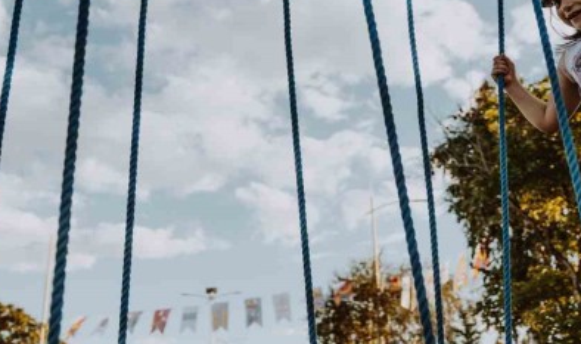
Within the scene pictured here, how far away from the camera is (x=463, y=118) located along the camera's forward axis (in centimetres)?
1592

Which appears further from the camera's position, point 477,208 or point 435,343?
point 477,208

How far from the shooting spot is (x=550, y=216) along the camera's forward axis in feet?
45.3

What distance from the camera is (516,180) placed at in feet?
46.3

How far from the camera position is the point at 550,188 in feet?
45.4

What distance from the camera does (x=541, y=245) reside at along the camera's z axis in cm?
1414

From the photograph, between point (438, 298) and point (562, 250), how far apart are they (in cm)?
1203

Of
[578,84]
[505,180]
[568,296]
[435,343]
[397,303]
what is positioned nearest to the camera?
[435,343]

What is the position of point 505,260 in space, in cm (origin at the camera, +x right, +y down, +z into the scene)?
(94, 39, 291)

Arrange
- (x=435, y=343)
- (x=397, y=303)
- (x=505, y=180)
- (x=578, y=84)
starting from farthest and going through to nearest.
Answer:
(x=397, y=303), (x=505, y=180), (x=578, y=84), (x=435, y=343)

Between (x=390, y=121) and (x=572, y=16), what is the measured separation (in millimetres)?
1178

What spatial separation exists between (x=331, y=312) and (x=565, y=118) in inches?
964

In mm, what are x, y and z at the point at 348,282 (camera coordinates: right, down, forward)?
(2165, 4070, 25001)

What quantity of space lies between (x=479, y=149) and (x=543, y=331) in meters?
4.25

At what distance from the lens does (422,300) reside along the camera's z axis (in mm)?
1526

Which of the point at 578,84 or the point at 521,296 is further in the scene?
the point at 521,296

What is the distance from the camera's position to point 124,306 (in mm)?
2666

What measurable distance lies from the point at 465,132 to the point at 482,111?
0.69m

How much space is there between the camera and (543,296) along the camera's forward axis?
1399cm

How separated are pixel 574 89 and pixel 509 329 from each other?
3.38 ft

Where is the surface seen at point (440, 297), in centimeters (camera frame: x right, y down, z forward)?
(65, 54, 290)

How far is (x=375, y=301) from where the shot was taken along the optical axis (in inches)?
978
